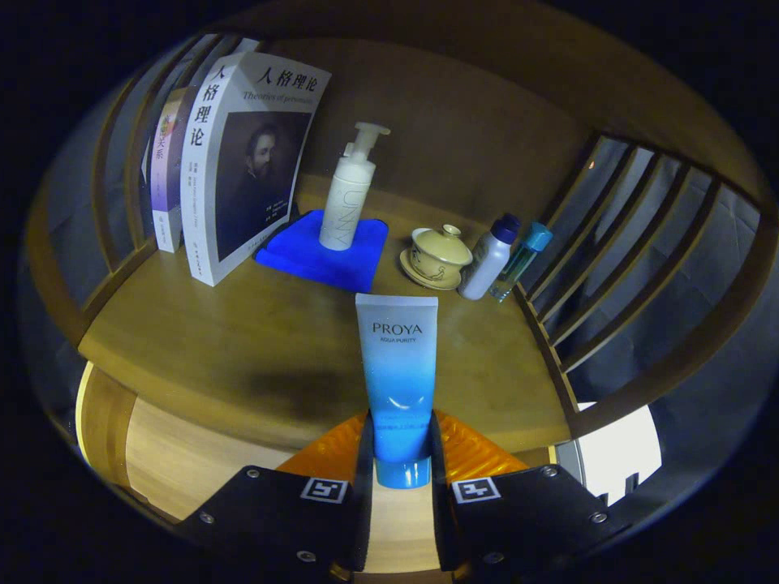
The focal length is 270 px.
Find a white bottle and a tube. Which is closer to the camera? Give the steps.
White bottle: at (492, 248), depth ≈ 29.4 cm
Tube: at (395, 317), depth ≈ 11.2 cm
Compare the depths: 11.2 < 29.4
Closer to the camera: tube
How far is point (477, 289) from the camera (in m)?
0.333
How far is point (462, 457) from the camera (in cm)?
8.9
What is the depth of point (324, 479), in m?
0.065
